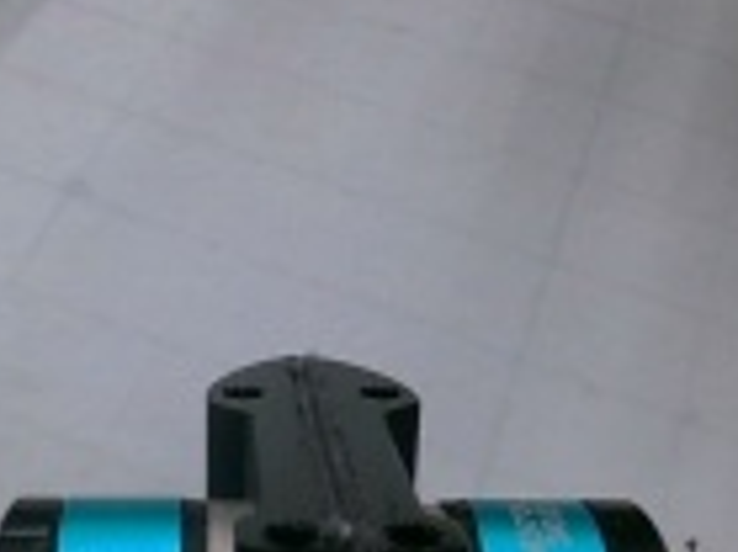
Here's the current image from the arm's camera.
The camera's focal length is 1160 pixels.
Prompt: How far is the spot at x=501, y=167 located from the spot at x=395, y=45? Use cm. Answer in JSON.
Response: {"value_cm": 3}

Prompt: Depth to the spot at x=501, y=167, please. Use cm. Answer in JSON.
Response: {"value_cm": 19}

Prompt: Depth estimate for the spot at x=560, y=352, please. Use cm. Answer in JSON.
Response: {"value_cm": 17}

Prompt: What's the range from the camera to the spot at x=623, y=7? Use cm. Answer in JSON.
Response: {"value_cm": 22}

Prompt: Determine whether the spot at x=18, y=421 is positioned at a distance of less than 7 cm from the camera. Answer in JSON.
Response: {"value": false}

